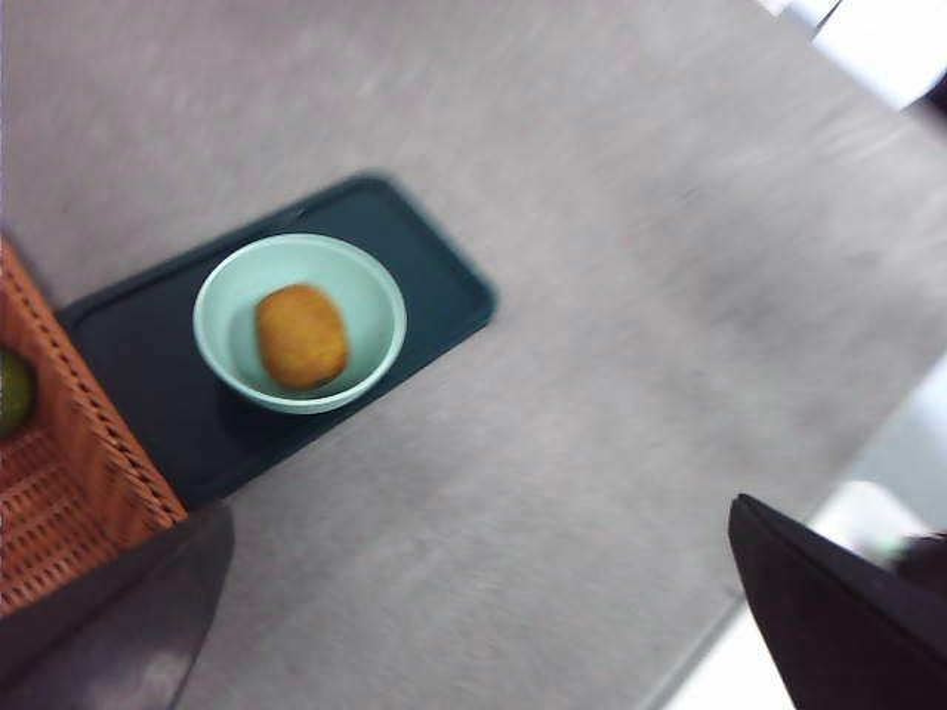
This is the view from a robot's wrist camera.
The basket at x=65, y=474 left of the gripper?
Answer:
yes
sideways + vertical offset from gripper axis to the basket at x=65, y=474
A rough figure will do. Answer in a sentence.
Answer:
You'd move 238 mm to the left and 126 mm down.
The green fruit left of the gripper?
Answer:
yes
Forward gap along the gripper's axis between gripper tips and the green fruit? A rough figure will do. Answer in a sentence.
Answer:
That'd be 224 mm.
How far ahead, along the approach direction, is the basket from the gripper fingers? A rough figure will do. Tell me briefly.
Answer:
229 mm more.
